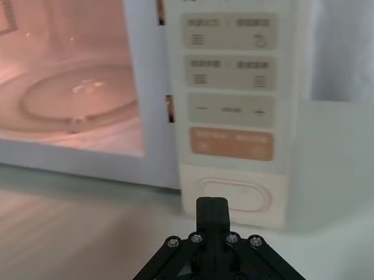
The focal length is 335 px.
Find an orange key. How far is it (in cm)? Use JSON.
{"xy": [231, 144], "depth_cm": 23.1}
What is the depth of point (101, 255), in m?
0.259
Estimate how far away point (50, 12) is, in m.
0.555
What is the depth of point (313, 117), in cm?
43.8
